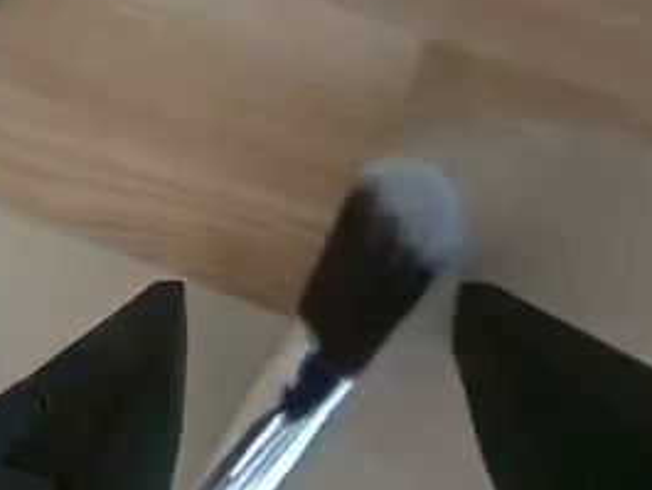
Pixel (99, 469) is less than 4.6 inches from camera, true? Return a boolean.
True
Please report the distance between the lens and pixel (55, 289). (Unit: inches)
From the viewpoint of this photo, pixel (55, 289) is 4.7 inches away.
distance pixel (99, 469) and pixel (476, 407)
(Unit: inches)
The distance separating pixel (99, 469) and pixel (476, 407) is roughly 2.1 inches.
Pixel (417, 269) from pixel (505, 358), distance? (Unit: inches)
The real-world distance between pixel (417, 269) and pixel (505, 358) is approximately 0.8 inches.
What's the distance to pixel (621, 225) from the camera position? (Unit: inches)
Along the camera's viewing axis, pixel (621, 225) is 4.2 inches out.
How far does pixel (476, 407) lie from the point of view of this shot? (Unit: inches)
Measured from the camera, pixel (476, 407) is 4.1 inches away.
